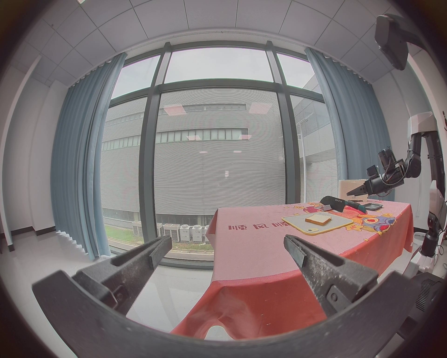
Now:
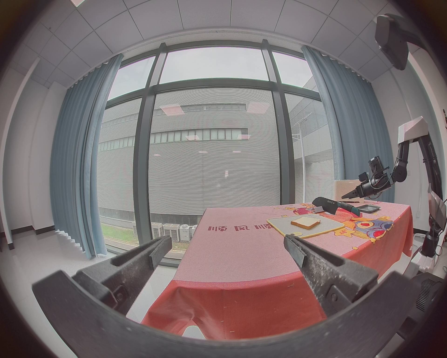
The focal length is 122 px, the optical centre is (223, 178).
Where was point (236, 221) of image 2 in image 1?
[253, 219]
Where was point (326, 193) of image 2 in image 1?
[327, 193]
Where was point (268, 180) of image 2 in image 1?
[271, 180]
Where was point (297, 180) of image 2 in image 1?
[301, 179]
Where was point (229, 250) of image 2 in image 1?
[257, 247]
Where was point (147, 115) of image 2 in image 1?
[152, 114]
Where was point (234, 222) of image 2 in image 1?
[252, 220]
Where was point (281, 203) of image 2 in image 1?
[287, 202]
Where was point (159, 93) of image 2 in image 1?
[164, 92]
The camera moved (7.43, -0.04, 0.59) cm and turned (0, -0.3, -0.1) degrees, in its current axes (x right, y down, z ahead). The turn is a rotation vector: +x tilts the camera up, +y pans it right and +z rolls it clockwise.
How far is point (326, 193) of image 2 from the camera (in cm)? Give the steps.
Match in image 1: (327, 193)
Lens distortion: too large to triangulate
Depth by eye ≈ 117.4 cm
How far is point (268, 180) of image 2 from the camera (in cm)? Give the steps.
Match in image 1: (271, 180)
Lens distortion: small
Without the rotation = (271, 180) rotated by (0, 0.3, 0.1) degrees = (272, 180)
Parallax in x = 272 − 268 = 4 px, too small to triangulate
Depth by eye ≈ 121.3 cm
